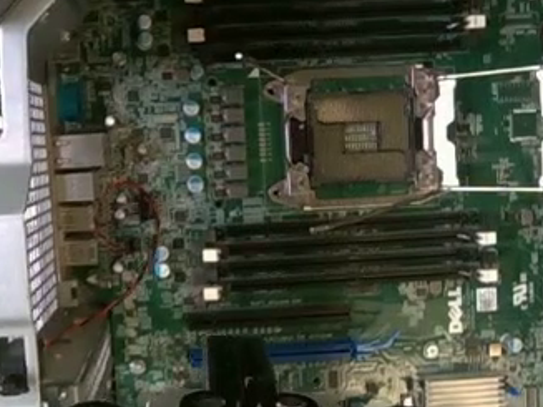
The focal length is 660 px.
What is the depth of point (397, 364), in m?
0.362
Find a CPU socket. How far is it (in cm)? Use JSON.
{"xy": [357, 137], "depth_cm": 35.4}
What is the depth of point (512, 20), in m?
0.352
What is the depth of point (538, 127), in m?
0.355
